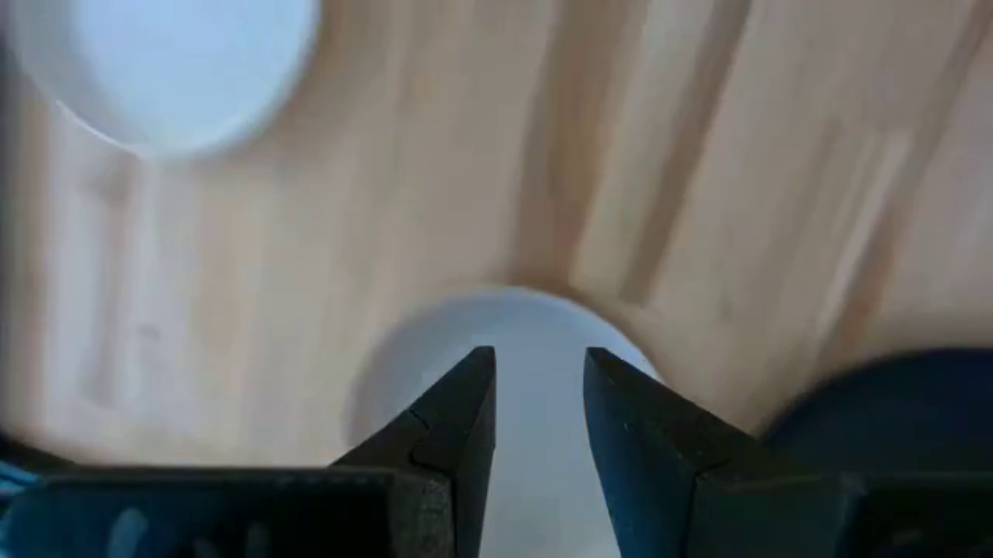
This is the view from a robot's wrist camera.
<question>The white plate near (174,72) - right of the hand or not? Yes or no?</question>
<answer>No</answer>
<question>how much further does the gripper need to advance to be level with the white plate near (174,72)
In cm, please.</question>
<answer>21</answer>
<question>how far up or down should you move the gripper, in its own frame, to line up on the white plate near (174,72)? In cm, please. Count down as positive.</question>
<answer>-7</answer>
